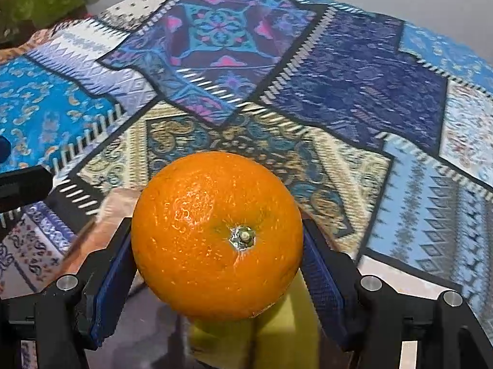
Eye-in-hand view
Operator: Edge to edge, how wide is the orange near x=215, y=223?
Robot: 62 mm
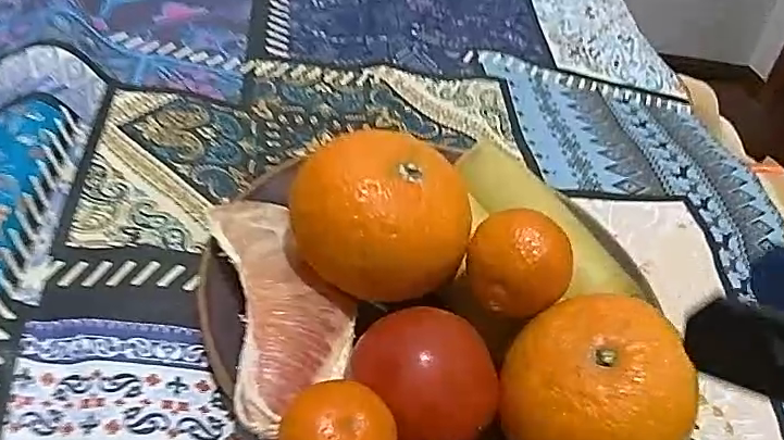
Operator: Edge to edge, how wide is the tangerine near x=378, y=202?
Robot: 60 mm
